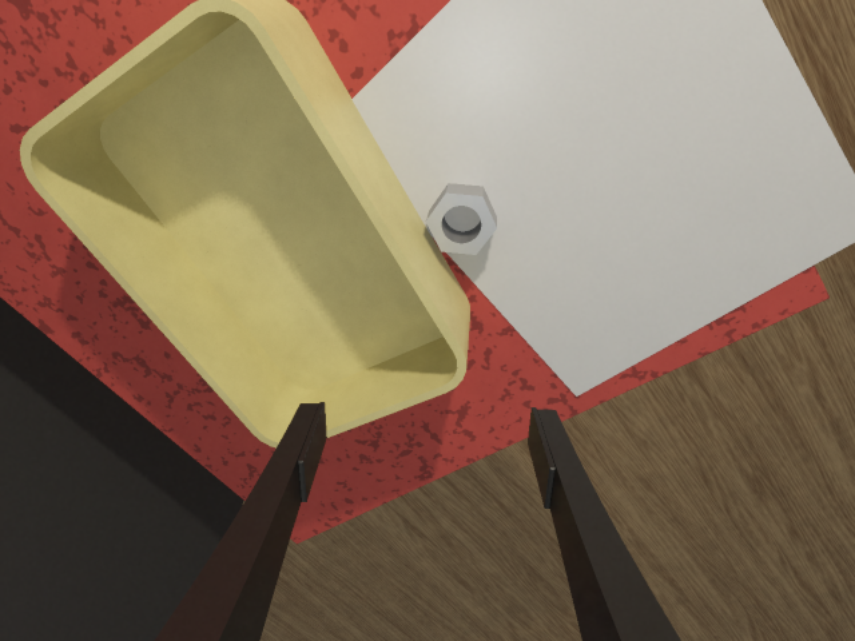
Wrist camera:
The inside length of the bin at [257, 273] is 23.5 cm.
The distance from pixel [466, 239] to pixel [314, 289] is 11.7 cm.
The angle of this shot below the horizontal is 59 deg.
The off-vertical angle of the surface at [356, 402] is 0 deg.
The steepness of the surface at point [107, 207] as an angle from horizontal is 90 deg.
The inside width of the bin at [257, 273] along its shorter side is 15.4 cm.
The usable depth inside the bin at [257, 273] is 6.2 cm.
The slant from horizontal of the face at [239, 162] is 0 deg.
